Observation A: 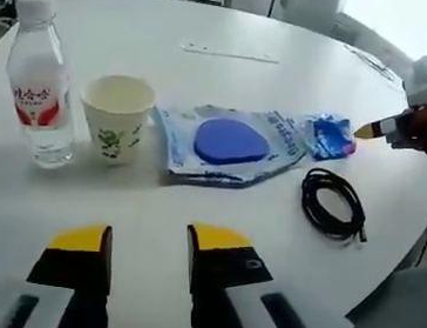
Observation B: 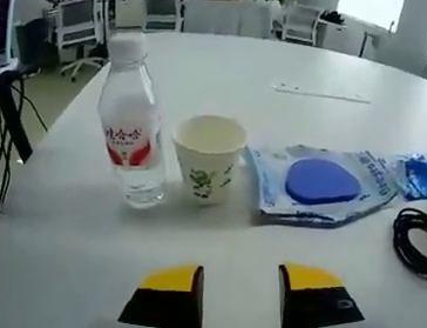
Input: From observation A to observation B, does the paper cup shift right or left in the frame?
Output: right
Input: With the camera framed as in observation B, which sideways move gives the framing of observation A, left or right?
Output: right
